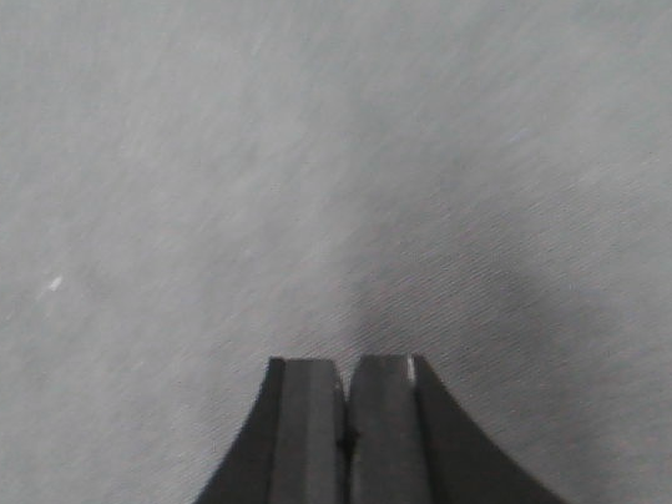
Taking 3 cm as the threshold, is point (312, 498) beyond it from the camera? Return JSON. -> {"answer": true}
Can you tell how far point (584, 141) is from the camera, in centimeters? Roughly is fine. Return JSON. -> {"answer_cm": 24}
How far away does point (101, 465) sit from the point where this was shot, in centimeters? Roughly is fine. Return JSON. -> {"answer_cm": 24}
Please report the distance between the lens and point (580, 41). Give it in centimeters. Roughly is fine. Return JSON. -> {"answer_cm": 26}
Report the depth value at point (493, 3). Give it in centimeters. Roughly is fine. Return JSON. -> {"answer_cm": 27}
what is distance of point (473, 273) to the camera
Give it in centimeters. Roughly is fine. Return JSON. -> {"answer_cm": 24}
